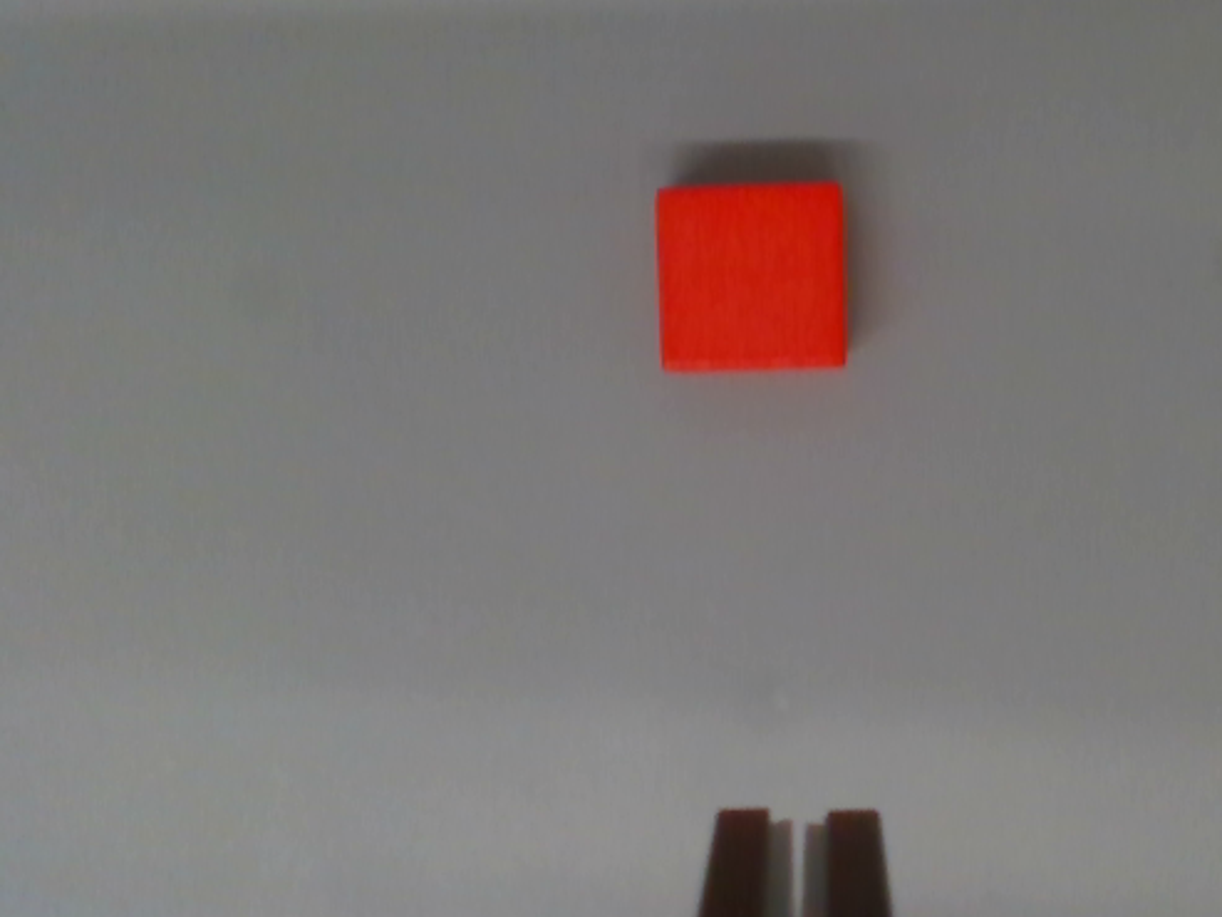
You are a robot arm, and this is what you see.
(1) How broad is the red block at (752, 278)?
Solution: approximately 4.6 centimeters
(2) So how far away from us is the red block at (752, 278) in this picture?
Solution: approximately 36.3 centimeters
